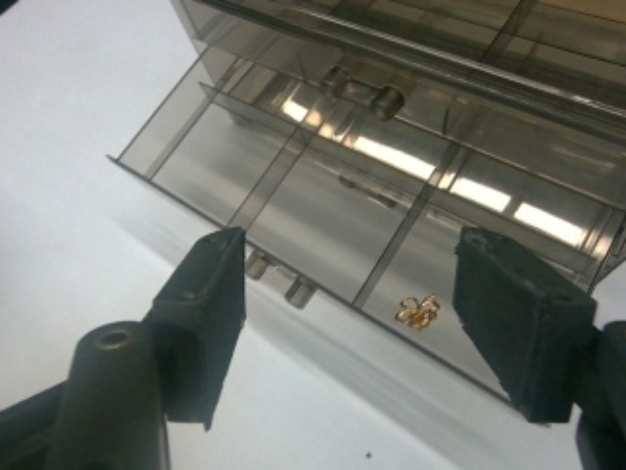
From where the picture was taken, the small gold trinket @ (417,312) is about 0.182 m away.
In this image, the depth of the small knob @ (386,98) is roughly 0.167 m.
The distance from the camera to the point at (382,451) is 0.192 m.
